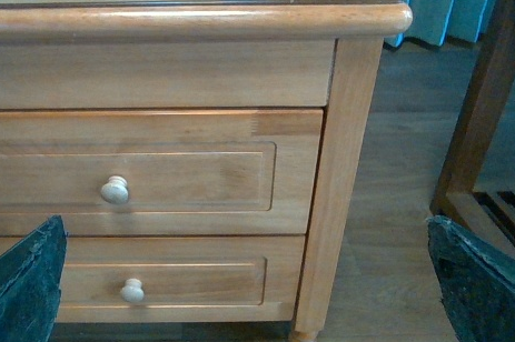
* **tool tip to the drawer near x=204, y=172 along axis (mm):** 260
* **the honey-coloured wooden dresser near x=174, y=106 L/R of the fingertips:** left
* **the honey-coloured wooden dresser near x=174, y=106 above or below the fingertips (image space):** above
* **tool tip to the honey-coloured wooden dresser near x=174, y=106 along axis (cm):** 26.0
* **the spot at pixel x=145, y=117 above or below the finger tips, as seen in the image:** above
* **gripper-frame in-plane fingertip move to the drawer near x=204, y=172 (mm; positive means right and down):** [-8, 172]
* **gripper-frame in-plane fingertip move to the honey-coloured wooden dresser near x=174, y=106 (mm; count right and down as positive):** [-33, 102]
